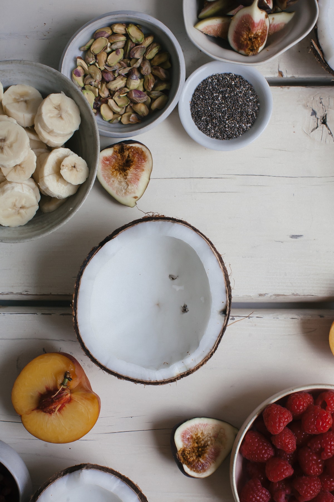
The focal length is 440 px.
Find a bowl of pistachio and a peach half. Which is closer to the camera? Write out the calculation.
Bowl of pistachio: pixel (126, 71), depth ≈ 33.1 cm
Peach half: pixel (55, 398), depth ≈ 29.8 cm
Depths: 29.8 < 33.1
Answer: peach half
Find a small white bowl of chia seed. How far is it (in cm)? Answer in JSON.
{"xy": [225, 105], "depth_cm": 33.9}
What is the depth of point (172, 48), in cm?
32.4
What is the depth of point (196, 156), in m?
0.35
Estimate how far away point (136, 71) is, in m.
0.33
